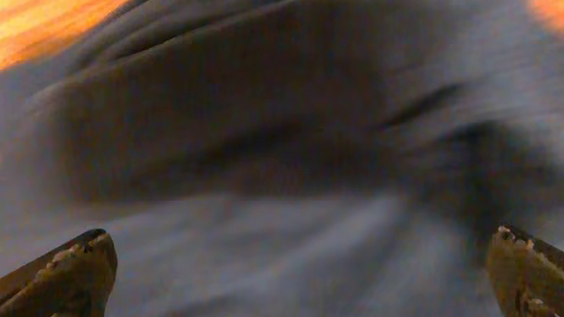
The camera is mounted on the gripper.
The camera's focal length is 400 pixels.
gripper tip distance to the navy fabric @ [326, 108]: 109 millimeters.
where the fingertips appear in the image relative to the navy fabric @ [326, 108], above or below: Below.
